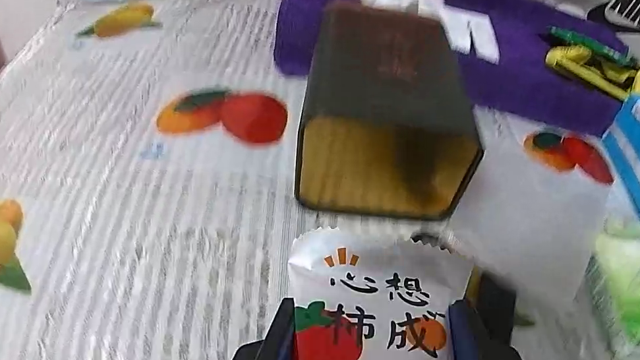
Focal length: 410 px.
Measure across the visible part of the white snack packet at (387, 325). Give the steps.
True size ≈ 4.2 cm
Endpoints: (295, 319), (448, 330)
Apparent size = √((448 - 295)² + (330 - 319)²) = 153 px
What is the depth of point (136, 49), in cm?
26.3
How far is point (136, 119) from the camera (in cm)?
21.7
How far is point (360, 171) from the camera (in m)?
0.18
